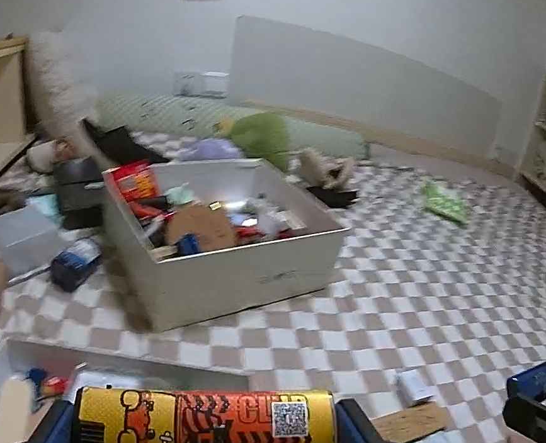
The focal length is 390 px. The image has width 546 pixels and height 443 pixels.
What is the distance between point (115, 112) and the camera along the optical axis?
1.059m

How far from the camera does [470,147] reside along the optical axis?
1540 millimetres

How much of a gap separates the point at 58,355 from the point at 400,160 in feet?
4.277

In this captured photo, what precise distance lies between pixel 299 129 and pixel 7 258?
98.7cm

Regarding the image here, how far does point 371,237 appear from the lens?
82.1 centimetres

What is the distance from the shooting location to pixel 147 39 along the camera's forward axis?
43.44 inches

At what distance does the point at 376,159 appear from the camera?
1334mm

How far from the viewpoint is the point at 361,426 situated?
0.092 meters

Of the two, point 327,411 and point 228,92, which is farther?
point 228,92

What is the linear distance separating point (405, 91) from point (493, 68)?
0.472m

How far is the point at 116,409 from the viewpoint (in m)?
0.092

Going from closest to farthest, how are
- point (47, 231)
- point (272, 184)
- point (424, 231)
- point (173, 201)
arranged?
point (47, 231)
point (173, 201)
point (272, 184)
point (424, 231)

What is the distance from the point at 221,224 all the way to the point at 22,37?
730 millimetres

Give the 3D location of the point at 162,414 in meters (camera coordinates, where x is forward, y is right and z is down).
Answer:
(0.094, -0.030, 0.053)

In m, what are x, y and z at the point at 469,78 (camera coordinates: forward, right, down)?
(1.377, 0.819, -0.620)

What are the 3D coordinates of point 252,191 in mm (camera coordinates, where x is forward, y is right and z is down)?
(770, -40, -60)

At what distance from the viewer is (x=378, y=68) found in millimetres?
1306

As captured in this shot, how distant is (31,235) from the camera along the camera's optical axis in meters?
0.452

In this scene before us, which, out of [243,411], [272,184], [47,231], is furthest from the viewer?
[272,184]

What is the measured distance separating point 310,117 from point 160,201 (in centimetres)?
88.2

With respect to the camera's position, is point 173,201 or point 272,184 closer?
point 173,201

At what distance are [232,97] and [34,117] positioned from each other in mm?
635

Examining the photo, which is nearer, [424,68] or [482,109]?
[424,68]
